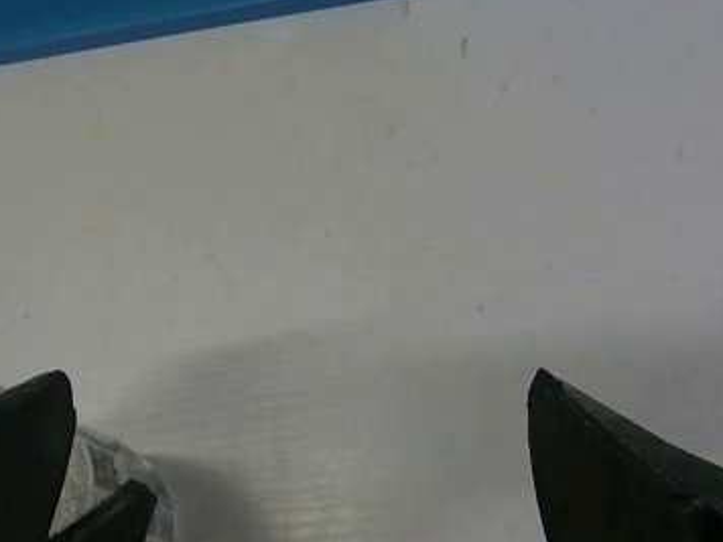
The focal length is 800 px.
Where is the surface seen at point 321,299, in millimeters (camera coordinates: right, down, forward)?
(-16, 11, 316)

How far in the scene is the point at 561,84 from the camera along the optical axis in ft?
1.09

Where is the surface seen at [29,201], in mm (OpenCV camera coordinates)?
(-157, -33, 372)

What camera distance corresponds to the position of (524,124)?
1.074ft

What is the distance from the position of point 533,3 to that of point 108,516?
0.881 ft

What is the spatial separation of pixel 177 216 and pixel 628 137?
0.19m

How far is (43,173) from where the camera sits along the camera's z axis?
14.84 inches

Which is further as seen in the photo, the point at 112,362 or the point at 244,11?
the point at 244,11

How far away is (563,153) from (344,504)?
0.521ft

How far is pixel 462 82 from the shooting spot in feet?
1.12

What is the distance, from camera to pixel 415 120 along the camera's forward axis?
340 millimetres

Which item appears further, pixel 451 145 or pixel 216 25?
pixel 216 25

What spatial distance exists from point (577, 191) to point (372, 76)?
0.10 metres

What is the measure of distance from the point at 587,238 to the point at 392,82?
11.1 centimetres

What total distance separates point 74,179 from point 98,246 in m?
0.04

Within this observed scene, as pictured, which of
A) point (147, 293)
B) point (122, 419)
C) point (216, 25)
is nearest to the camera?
point (122, 419)

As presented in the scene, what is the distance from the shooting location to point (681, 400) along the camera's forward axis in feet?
0.89

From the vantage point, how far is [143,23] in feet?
1.28

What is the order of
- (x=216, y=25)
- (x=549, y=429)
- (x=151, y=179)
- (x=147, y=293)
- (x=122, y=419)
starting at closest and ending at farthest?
(x=549, y=429), (x=122, y=419), (x=147, y=293), (x=151, y=179), (x=216, y=25)

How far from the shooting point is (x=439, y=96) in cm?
34.2

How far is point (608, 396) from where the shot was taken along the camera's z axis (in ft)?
0.91

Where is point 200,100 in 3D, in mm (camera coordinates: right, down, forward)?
(-76, -79, 372)

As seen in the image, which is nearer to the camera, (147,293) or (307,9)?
(147,293)
